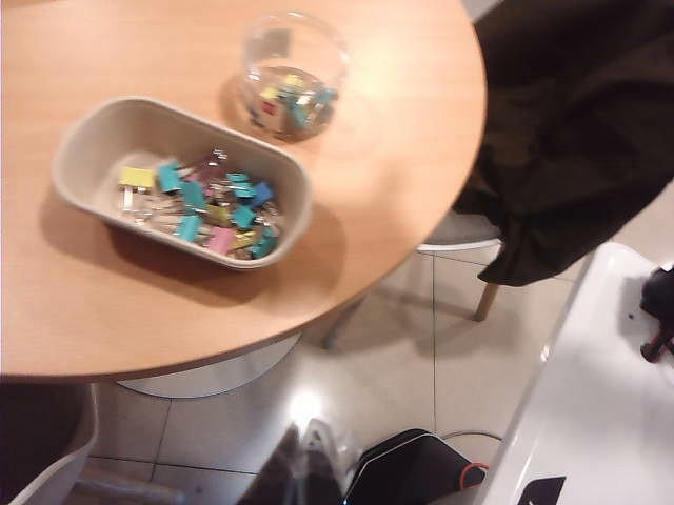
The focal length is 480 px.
jaw tips to the yellow clip near (137, 178) forward along the gripper's axis: 31 cm
the yellow clip near (137, 178) left or right of hand: left
